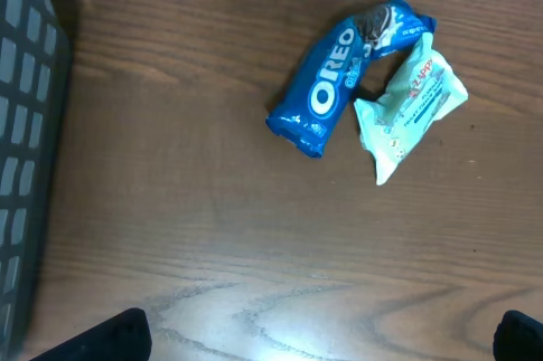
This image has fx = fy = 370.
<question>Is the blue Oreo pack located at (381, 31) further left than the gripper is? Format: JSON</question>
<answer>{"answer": false}</answer>
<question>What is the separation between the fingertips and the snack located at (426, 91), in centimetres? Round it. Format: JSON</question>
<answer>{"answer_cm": 28}</answer>
